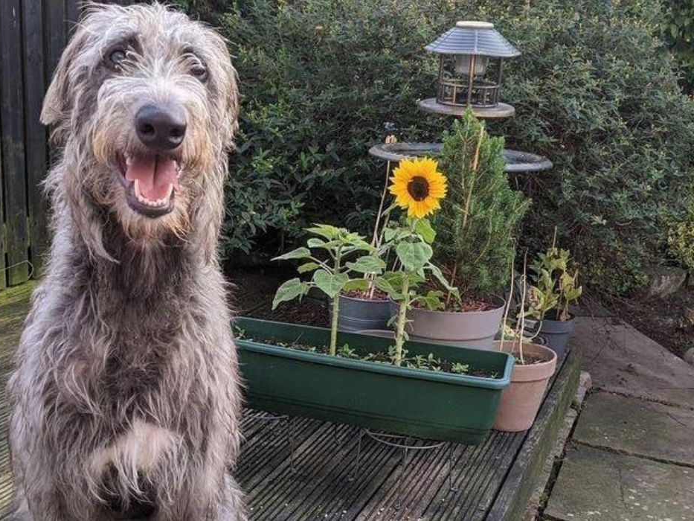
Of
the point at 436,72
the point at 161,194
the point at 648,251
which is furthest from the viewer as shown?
the point at 648,251

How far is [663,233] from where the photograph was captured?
6106 millimetres

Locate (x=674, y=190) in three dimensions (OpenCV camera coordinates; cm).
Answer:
(215, -46, 535)

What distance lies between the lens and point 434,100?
13.5ft

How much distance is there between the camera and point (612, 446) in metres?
4.35

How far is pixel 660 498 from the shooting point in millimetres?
3830

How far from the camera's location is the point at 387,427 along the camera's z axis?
3.03 metres

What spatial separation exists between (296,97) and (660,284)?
12.8 feet

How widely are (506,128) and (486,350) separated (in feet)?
6.20

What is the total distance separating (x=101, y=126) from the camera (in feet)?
5.75

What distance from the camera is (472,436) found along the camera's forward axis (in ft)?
9.79

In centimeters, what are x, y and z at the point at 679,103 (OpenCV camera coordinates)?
(205, -97, 503)

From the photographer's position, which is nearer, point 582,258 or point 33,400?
point 33,400

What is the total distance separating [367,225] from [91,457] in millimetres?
3190

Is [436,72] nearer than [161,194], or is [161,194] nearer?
[161,194]

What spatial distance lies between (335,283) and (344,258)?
2.20m

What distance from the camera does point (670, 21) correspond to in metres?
6.97

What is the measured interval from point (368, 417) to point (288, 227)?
2068 mm

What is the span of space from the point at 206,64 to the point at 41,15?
3.59 meters

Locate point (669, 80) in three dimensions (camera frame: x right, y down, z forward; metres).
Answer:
(2.02, -1.12, 5.11)

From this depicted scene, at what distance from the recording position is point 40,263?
5341 mm

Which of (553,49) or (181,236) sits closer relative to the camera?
(181,236)

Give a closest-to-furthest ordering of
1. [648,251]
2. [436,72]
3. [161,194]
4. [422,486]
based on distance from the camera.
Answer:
[161,194], [422,486], [436,72], [648,251]
